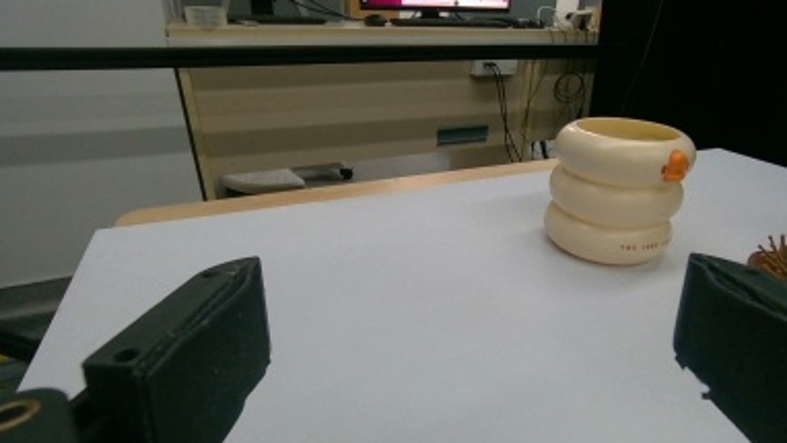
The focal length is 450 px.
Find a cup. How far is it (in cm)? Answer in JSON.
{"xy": [619, 190], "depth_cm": 32.6}
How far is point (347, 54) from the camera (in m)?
1.101
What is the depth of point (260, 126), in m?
1.377
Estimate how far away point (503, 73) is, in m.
1.586
